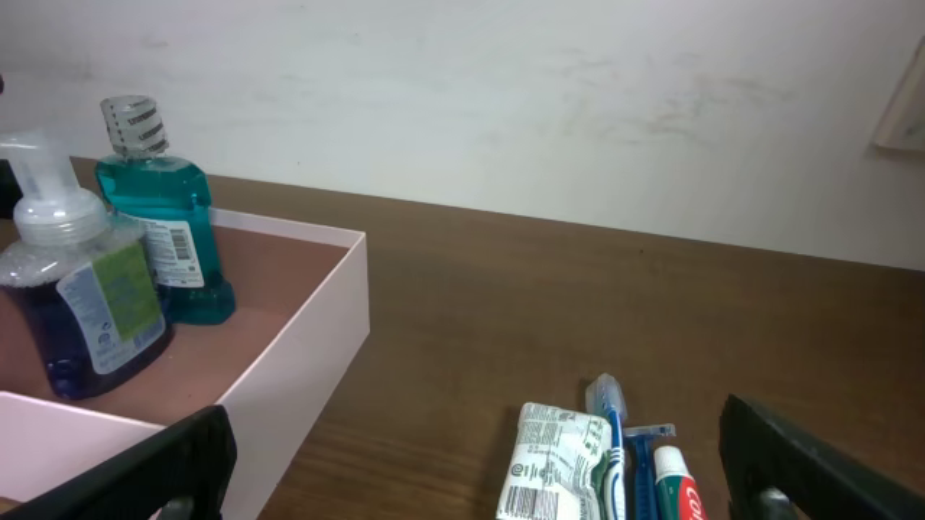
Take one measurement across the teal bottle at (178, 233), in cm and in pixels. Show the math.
Real size ≈ 17.5 cm
Opposite edges: (108, 98), (224, 319)
Size in pixels = √((224 - 108)² + (319 - 98)²) = 250 px
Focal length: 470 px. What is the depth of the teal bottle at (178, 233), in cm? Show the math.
Depth = focal length × real size / size in pixels = 470 × 17.5 / 250 = 32.9 cm
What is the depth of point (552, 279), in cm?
48.9
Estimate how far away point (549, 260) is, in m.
0.524
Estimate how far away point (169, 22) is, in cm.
58.9
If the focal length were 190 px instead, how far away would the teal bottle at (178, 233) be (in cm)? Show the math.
Depth = focal length × real size / size in pixels = 190 × 17.5 / 250 = 13.3 cm
